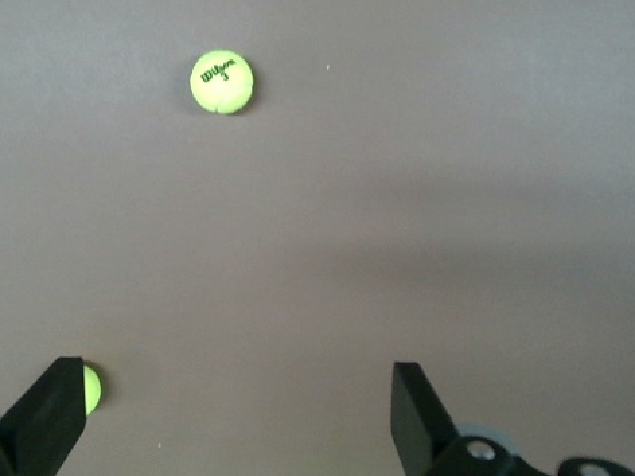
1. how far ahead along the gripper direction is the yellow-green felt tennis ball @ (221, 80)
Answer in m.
0.405 metres
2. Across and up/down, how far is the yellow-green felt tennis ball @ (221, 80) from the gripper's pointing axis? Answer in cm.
left: 4.4 centimetres, up: 14.9 centimetres
